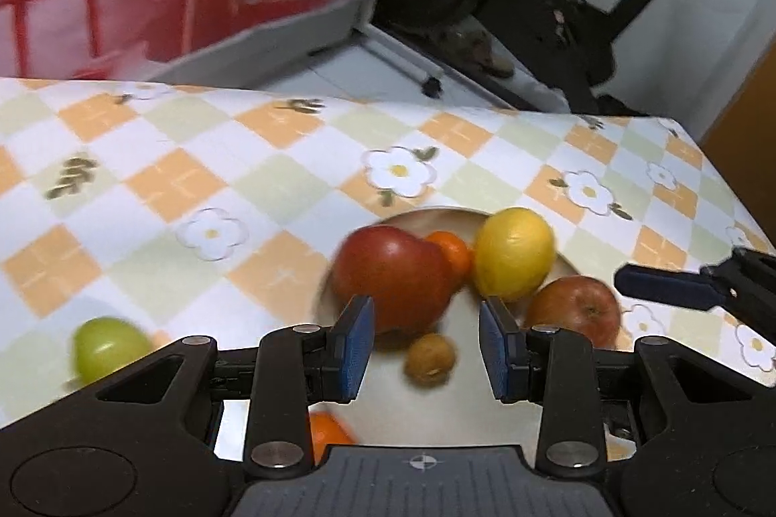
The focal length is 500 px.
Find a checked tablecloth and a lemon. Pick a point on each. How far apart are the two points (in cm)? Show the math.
Checked tablecloth: pixel (179, 177), depth ≈ 32.7 cm
Lemon: pixel (514, 252), depth ≈ 29.9 cm
Difference in the image plane ≈ 23.3 cm
Depth difference = 32.7 − 29.9 = 2.8 cm
Straight-line distance = √(difference in the image plane² + depth difference²) = √(23.3² + 2.8²) = 23.5 cm
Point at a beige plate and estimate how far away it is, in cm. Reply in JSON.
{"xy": [468, 398], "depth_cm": 27.5}
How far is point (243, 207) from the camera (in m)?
0.327
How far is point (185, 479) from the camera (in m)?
0.051
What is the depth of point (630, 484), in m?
0.052
